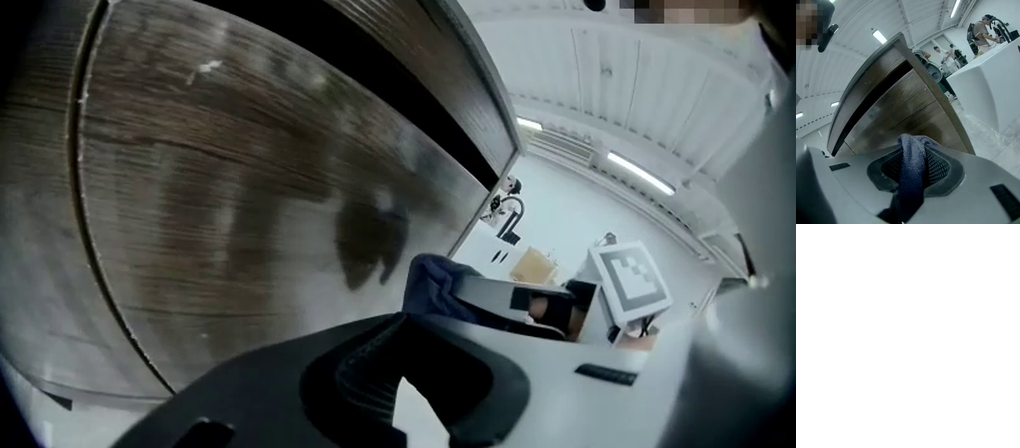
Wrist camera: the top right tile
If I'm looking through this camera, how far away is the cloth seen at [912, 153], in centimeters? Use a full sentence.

The cloth seen at [912, 153] has a depth from the camera of 9.1 centimeters.

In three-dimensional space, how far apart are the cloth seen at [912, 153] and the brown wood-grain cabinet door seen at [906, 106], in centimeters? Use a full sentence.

Taking depth into account, the cloth seen at [912, 153] and the brown wood-grain cabinet door seen at [906, 106] are 9.1 centimeters apart.

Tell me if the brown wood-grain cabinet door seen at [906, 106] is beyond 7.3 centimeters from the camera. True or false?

True.

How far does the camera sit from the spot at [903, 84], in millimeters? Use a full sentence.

Along the camera's viewing axis, the spot at [903, 84] is 138 millimeters out.

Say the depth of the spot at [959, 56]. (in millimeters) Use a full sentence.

The camera sees the spot at [959, 56] at a depth of 2256 millimeters.

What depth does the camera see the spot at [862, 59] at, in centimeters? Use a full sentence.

From the viewpoint of this photo, the spot at [862, 59] is 191.7 centimeters away.

